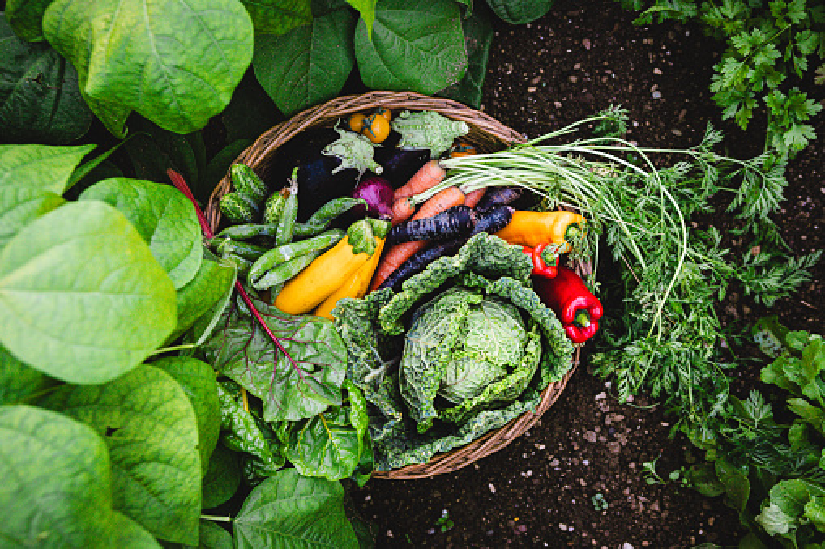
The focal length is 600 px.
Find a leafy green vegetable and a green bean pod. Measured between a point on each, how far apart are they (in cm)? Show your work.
Leafy green vegetable: pixel (451, 352), depth ~ 67.3 cm
Green bean pod: pixel (292, 253), depth ~ 67.4 cm
Offset in the image plane ~ 20.9 cm
Depth offset = 67.4 - 67.3 = 0.1 cm
Total distance = sqrt(offset in the image plane**2 + depth offset**2) = sqrt(20.9**2 + 0.1**2) = 20.9 cm
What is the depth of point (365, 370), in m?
0.700
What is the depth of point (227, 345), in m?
0.657
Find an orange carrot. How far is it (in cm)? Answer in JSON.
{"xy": [415, 245], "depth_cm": 75.7}
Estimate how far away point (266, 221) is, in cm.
70.4
